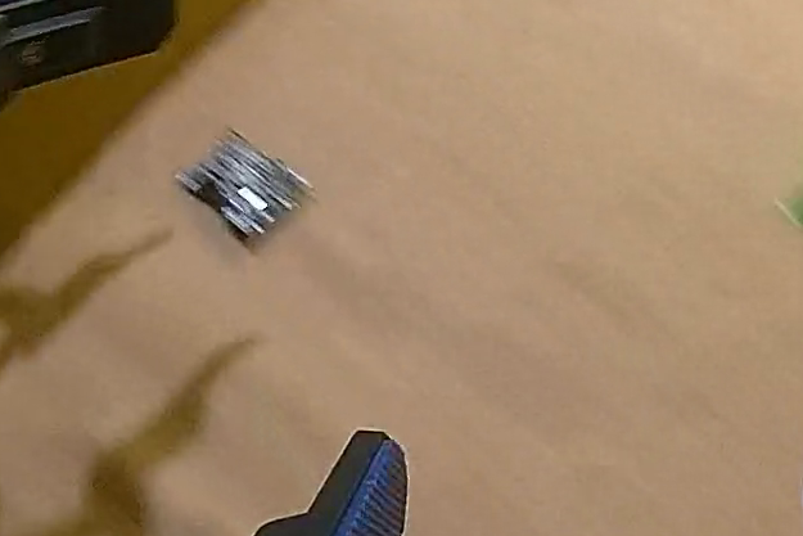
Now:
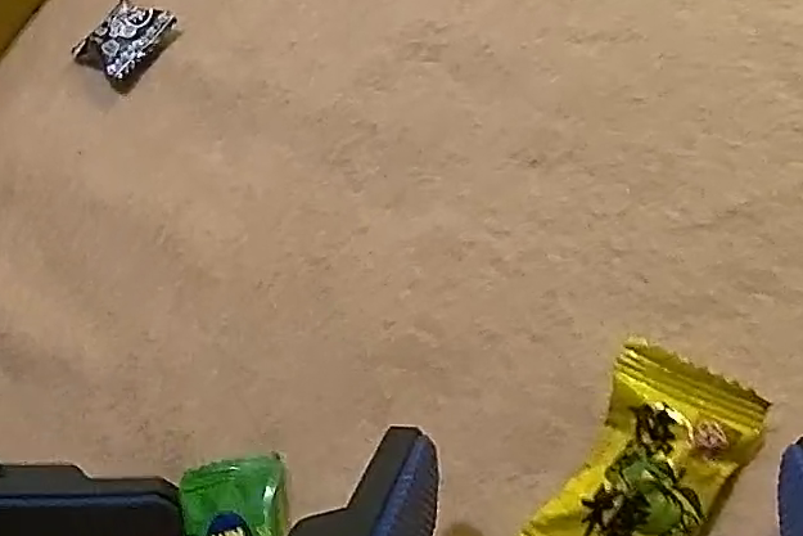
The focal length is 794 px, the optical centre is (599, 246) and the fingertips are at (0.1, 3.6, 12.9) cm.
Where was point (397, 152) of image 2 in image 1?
[548, 380]
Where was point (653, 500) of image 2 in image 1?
out of view
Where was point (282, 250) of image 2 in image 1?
[441, 462]
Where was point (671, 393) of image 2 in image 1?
out of view
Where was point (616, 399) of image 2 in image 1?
out of view
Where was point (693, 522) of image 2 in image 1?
out of view
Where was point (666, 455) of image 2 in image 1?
out of view
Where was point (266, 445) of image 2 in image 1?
out of view
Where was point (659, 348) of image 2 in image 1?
out of view
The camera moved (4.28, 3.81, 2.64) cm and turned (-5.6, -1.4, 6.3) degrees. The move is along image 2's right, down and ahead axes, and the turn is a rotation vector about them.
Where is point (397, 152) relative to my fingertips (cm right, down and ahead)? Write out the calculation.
In image 1: (548, 380)
Lens distortion: small
Corrected for the turn = (548, 380) rotated by (5.6, 1.4, -6.3) degrees = (579, 305)
Parallax in x = 579 - 397 = 182 px
Pixels from centre = 579 - 599 = -20 px
Depth = (focal length * move right - pixels from centre * move ahead) / parallax = (794 * 4.28 - (-20) * 2.64) / 182 = (3398.32 - (-52.8)) / 182 = 3451.12 / 182 = 19.0 cm
Right of the camera ≈ -5.0 cm
Down from the camera ≈ -2.3 cm
Offset = (right, down, depth) - fingertips = (-5.0, -2.3, 19.0) - (0.1, 3.6, 12.9) = (-5.1, -5.9, 6.1) cm
Is that point where the fingertips would close? no
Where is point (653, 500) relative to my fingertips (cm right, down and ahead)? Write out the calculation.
In image 1: out of view, so can't triangulate
Depth ≈ 12.4 cm
Right of the camera = (x - centre x) * depth / focal length = (653 - 599) * 12.4 / 794 = 0.8 cm
Down from the camera = (y - centre y) * depth / focal length = (500 - 246) * 12.4 / 794 = 4.0 cm
Offset = (right, down, depth) - fingertips = (0.8, 4.0, 12.4) - (0.1, 3.6, 12.9) = (0.7, 0.4, -0.5) cm
Is that point where the fingertips would close? yes
